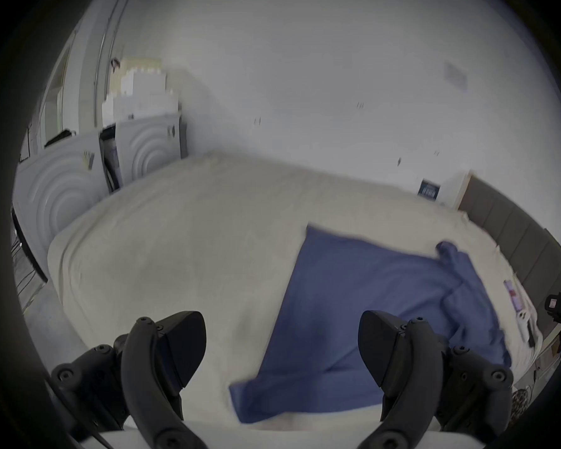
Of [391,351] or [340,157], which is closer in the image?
[391,351]

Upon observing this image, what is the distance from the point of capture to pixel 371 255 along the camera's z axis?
41.0 centimetres

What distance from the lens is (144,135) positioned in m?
0.787

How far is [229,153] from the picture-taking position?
46.82 inches

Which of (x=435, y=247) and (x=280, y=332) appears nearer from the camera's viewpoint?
(x=280, y=332)

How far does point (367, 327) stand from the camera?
0.091 meters

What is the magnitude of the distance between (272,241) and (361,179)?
3.064 ft

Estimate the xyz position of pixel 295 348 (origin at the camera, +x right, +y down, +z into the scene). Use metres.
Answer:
(0.022, 0.184, 0.223)

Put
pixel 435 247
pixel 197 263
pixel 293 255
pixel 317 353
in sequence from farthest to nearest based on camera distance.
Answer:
pixel 435 247
pixel 293 255
pixel 197 263
pixel 317 353

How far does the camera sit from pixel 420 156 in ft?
2.925

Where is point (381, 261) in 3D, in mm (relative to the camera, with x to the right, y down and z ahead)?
(252, 90, 393)

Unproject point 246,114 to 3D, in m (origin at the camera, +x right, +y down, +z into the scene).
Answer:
(-0.230, -0.749, 1.059)

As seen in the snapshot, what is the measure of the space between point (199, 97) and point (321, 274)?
145.5 cm

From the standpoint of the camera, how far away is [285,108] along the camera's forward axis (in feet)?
3.241

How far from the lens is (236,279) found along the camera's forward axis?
1.054ft

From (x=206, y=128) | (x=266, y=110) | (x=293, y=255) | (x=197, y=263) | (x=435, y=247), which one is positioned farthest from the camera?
(x=206, y=128)

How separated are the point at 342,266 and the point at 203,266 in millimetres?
296

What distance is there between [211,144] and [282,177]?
77.0 cm

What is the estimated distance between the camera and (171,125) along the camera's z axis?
0.979m

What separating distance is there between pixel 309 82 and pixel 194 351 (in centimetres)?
125.5

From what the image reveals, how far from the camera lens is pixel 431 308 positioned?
0.896ft

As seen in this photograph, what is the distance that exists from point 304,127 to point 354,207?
68.7 cm

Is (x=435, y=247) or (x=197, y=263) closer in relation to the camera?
(x=197, y=263)
